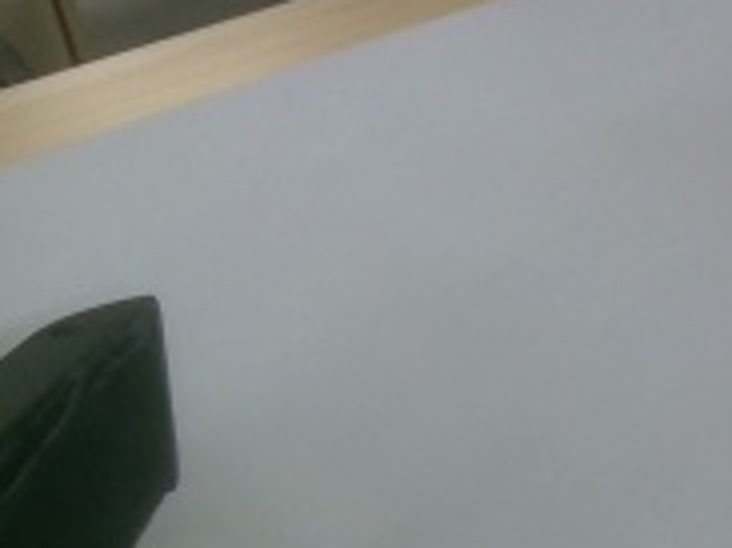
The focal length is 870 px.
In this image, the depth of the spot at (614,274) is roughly 0.321 meters.
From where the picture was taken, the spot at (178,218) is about 0.357 meters away.
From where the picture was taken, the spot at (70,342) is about 0.085 meters away.
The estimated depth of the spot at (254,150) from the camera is 0.387 meters.
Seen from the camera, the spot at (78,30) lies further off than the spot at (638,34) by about 1.054 meters.
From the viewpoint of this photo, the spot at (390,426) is 0.277 meters away.
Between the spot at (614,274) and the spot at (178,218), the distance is 0.174 meters.
